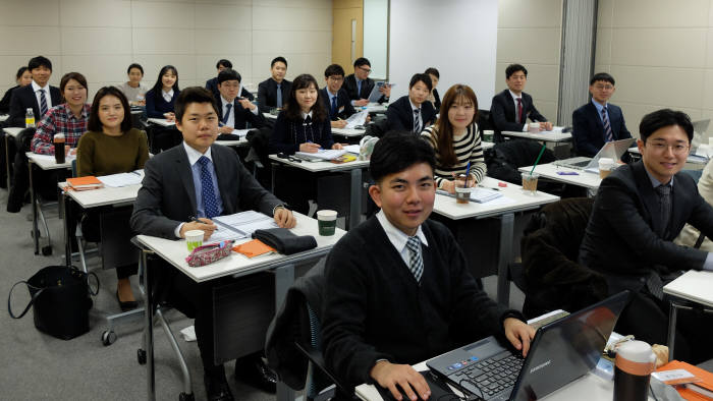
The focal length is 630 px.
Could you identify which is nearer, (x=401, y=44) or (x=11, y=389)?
(x=11, y=389)

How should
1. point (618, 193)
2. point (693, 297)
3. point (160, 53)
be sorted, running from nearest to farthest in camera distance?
1. point (693, 297)
2. point (618, 193)
3. point (160, 53)

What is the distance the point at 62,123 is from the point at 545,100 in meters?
5.69

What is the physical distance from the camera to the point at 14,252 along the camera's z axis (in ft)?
16.4

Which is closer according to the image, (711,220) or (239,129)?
(711,220)

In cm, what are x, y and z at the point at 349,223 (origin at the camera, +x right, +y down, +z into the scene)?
(-5, 19, 516)

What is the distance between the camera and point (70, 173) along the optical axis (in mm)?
4691

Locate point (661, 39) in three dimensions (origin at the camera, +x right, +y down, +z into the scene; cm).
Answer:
(338, -179, 693)

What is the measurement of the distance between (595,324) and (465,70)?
8.24m

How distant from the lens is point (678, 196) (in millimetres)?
2822

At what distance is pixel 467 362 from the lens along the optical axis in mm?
1597

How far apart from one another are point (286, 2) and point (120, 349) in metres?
8.83

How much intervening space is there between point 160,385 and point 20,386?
0.67 m

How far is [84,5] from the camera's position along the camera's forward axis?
30.6ft

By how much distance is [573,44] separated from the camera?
7637 millimetres

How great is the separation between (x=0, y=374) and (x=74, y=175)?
1509 mm

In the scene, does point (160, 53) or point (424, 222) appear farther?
point (160, 53)

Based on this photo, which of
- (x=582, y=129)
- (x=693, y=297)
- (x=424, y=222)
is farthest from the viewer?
(x=582, y=129)

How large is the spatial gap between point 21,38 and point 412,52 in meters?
5.84

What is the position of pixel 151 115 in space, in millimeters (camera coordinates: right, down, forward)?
(-2487, -1031, 7582)

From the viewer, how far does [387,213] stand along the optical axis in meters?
1.80

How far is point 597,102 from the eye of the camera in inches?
231

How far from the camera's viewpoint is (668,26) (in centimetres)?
685
